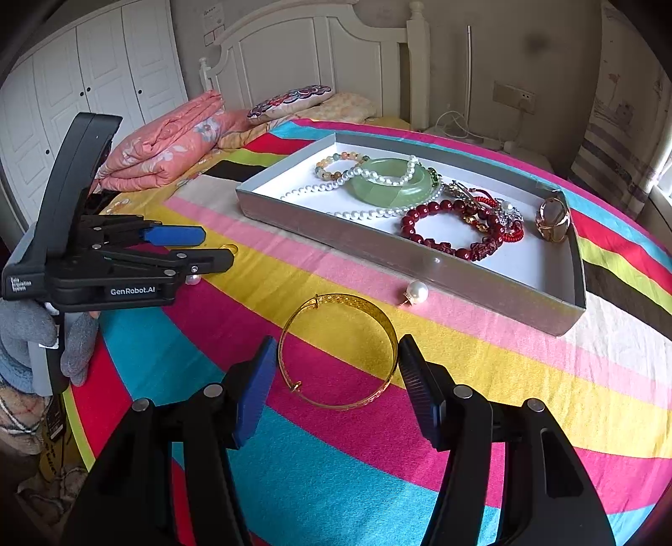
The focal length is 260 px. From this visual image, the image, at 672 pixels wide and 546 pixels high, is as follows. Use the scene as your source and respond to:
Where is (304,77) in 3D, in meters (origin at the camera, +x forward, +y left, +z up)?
(0.992, 0.167, 0.996)

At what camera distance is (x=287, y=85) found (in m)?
1.072

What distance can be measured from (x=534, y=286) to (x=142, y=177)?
125.2cm

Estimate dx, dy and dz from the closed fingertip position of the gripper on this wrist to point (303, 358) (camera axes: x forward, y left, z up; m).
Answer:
(0.010, 0.021, -0.008)

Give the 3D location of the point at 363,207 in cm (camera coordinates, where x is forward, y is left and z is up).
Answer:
(22.6, -2.2, 6.3)

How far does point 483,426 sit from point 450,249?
5.31 inches

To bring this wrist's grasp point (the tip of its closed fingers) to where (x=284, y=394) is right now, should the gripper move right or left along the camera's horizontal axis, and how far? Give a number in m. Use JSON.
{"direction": "left", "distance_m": 0.030}

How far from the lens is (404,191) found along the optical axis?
0.686 ft

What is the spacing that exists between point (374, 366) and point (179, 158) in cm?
107.7

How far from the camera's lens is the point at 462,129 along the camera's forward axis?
784 mm

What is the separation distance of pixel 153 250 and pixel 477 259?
11.48 inches

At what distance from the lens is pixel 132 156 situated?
0.737m

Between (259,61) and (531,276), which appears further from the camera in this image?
(259,61)

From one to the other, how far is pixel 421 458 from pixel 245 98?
1.791m

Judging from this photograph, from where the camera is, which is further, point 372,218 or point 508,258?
point 372,218

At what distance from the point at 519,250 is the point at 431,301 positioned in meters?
0.099

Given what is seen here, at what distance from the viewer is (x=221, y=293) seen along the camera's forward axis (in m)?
0.178

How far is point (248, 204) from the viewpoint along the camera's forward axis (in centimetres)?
22.0

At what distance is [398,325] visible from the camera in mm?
147

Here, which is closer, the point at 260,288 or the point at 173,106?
the point at 260,288

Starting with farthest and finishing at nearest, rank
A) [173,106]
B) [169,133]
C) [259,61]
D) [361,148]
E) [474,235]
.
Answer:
1. [173,106]
2. [259,61]
3. [169,133]
4. [361,148]
5. [474,235]

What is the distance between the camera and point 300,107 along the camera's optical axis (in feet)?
2.687

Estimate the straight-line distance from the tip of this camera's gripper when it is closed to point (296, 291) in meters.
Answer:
0.059

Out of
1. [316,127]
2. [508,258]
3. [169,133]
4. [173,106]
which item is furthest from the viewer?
[173,106]

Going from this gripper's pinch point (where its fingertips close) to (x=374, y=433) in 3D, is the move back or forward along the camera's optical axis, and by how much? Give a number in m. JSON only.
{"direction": "back", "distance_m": 0.021}

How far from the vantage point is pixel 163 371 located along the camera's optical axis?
0.137 m

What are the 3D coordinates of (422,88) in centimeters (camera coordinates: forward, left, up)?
(78.3, -33.1, 74.8)
